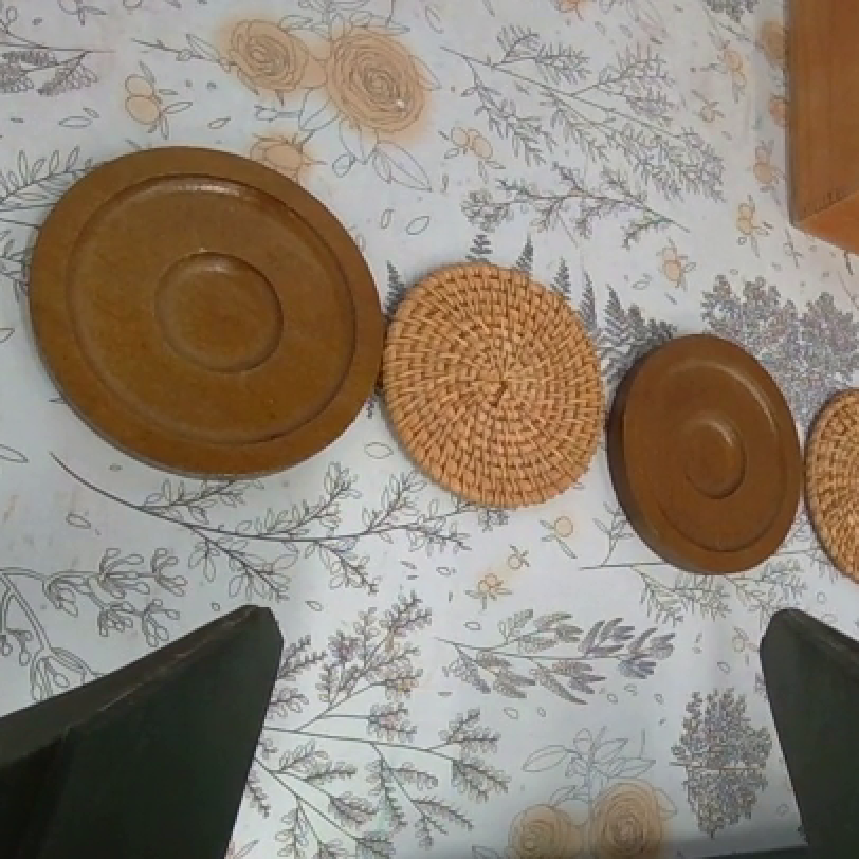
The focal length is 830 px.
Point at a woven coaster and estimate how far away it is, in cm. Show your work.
Position in the image: (494, 390)
Edge pixels: (494, 267), (494, 504)
Size in pixels = 504 - 267 = 237 px
True size ≈ 9.4 cm
Depth = focal length · true size / size in pixels = 830 · 9.4 / 237 = 32.9 cm
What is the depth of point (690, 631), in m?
0.37
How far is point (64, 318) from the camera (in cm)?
24.0
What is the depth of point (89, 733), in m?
0.09
